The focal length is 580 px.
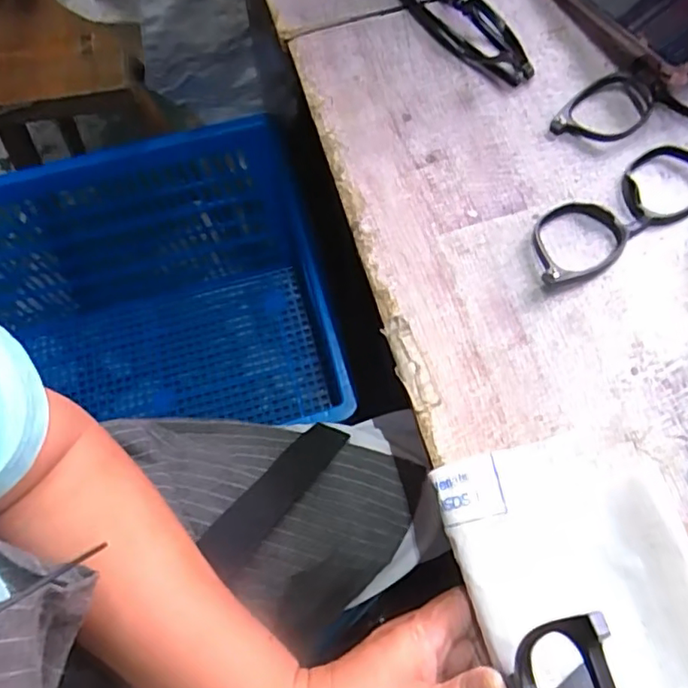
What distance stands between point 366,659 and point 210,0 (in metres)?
0.613

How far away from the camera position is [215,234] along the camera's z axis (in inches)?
40.73

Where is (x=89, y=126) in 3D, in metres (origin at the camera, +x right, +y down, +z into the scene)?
(-0.575, -0.495, 1.371)

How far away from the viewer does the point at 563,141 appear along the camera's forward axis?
14.57 inches

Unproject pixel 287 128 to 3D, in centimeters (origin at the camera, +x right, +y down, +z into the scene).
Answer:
(-8.0, -31.1, 85.0)

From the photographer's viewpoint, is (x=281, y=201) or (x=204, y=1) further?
(x=281, y=201)

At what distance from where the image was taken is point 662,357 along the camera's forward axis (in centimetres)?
31.3

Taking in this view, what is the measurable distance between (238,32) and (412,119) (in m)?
0.365

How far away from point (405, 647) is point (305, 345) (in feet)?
2.815

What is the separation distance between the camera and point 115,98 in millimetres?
767

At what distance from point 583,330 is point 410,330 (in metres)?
0.098

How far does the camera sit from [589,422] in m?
0.302

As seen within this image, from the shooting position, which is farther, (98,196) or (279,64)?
(98,196)

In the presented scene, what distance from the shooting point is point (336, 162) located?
379mm

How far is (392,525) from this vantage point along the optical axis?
44.5 centimetres

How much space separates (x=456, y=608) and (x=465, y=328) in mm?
150

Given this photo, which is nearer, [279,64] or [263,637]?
[263,637]

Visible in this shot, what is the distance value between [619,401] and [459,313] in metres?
0.100

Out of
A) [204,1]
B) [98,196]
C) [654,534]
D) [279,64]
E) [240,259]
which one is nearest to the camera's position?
[654,534]

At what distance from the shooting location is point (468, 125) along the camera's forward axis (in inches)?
15.07

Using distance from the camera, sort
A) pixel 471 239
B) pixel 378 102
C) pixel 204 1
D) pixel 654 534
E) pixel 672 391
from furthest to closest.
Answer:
pixel 204 1 > pixel 378 102 > pixel 471 239 > pixel 672 391 > pixel 654 534

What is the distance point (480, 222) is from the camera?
35.5 centimetres

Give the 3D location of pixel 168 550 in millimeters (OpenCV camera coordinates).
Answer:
(-87, 103, 299)
